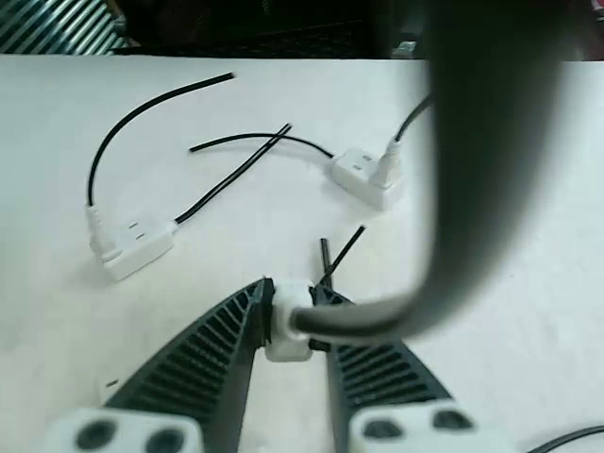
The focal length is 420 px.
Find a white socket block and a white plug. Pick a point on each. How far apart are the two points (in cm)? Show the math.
White socket block: pixel (288, 346), depth ≈ 12.6 cm
White plug: pixel (372, 179), depth ≈ 30.2 cm
Difference in the image plane ≈ 8.6 cm
Depth difference = 30.2 - 12.6 = 17.6 cm
Straight-line distance = sqrt(difference in the image plane^2 + depth difference^2) = sqrt(8.6^2 + 17.6^2) = 19.6 cm
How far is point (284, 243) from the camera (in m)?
0.297
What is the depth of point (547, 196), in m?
0.304
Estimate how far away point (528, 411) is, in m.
0.227
